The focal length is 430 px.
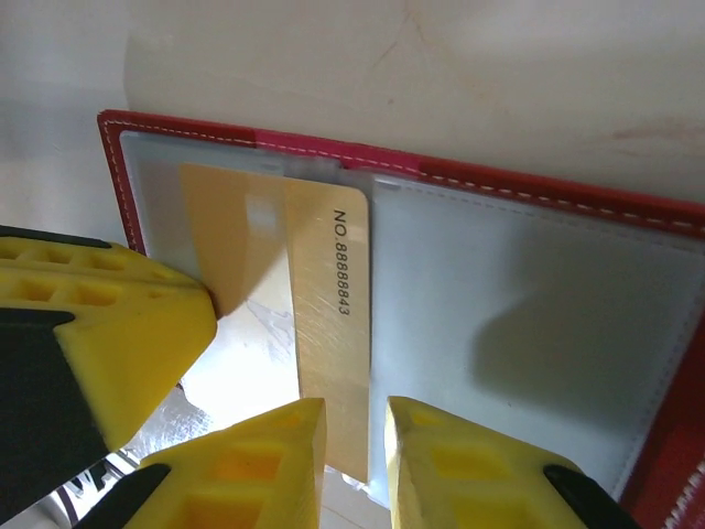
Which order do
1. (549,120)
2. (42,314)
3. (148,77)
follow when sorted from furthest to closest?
(148,77) → (42,314) → (549,120)

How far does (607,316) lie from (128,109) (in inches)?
5.19

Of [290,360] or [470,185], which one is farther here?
[290,360]

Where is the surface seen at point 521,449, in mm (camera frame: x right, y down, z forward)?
(27, 29, 68)

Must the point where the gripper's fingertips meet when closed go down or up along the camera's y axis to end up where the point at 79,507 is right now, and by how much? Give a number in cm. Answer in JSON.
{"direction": "down", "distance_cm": 18.7}

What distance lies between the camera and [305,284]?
0.351 feet

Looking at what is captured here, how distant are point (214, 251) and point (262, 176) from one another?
1.24 inches

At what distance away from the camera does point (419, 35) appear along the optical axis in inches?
2.85

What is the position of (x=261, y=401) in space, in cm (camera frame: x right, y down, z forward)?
(-2.9, 4.5, 14.1)

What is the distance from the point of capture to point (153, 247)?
0.14 meters

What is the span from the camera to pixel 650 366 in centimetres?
7.2

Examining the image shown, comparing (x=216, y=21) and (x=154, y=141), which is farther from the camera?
(x=154, y=141)

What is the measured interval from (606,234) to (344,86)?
0.05 metres

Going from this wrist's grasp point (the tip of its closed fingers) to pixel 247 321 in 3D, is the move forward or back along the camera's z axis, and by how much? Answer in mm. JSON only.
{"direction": "forward", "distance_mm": 32}

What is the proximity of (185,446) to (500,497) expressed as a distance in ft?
0.16

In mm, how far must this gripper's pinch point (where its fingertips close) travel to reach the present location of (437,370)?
21

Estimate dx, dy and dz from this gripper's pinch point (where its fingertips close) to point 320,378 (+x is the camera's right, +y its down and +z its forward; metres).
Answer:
(-0.010, -0.002, 0.026)

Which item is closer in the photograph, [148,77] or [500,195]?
[500,195]

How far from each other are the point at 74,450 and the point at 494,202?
0.10 meters

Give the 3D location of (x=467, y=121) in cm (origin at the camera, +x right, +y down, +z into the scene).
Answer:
(2.0, -2.4, 7.4)

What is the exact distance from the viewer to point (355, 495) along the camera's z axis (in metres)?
0.14

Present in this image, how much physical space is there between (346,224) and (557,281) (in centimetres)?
4.3

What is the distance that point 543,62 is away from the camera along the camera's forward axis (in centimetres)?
6.4

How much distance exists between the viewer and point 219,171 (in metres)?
0.11

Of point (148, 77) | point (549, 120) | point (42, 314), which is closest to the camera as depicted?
point (549, 120)

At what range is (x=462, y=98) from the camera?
7.3 centimetres

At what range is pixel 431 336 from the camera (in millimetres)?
95
